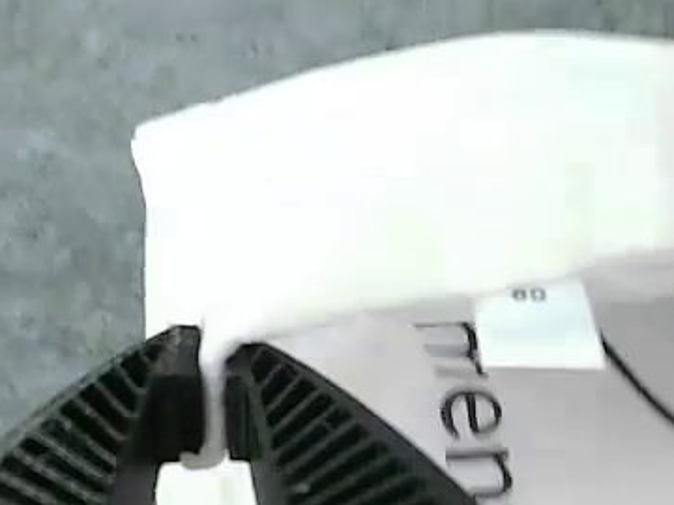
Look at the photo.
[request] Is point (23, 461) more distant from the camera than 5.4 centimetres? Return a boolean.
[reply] true
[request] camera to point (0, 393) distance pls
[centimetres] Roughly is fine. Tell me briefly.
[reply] Approximately 20 centimetres.
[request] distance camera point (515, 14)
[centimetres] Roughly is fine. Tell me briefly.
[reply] Roughly 20 centimetres.
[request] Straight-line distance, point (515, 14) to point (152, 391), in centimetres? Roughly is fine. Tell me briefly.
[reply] approx 13 centimetres
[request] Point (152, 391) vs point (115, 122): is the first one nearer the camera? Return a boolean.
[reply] true
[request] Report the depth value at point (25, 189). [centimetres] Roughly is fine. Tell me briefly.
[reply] About 20 centimetres.
